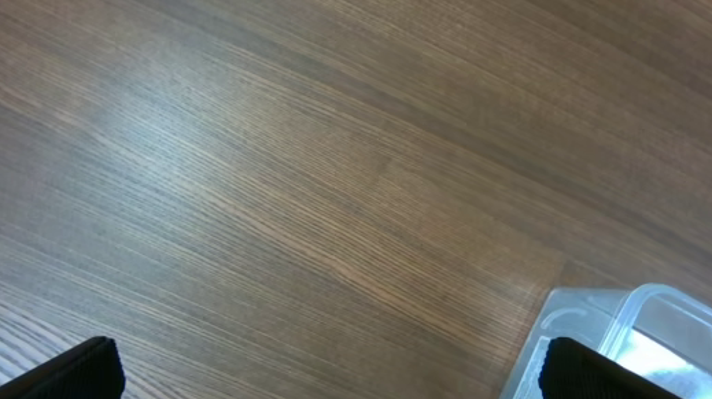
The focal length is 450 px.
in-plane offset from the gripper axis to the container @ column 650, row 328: Right 25cm, down 18cm.
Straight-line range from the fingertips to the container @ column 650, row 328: 37cm.
